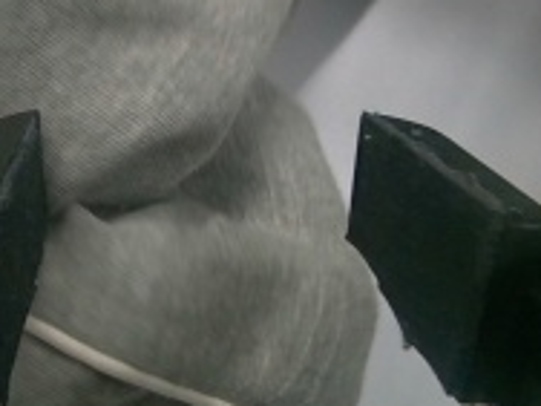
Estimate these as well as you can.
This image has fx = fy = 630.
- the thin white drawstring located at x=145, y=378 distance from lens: 4.5 inches.
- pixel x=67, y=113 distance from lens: 4.0 inches.
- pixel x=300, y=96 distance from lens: 7.2 inches.
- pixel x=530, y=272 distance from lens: 3.1 inches.
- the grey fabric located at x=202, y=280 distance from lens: 4.8 inches.
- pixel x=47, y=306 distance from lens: 4.0 inches.
